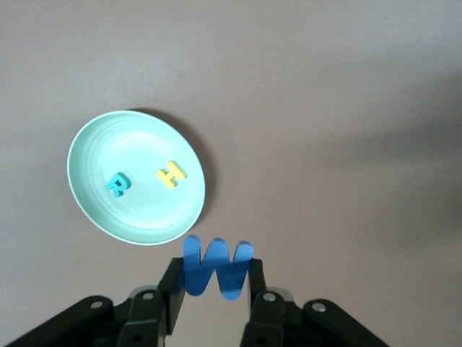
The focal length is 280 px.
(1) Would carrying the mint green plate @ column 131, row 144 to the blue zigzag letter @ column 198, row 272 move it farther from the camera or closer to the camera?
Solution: closer
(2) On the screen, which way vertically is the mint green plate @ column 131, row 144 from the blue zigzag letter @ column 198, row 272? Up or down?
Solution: up
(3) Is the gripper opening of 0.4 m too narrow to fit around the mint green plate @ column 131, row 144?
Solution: no
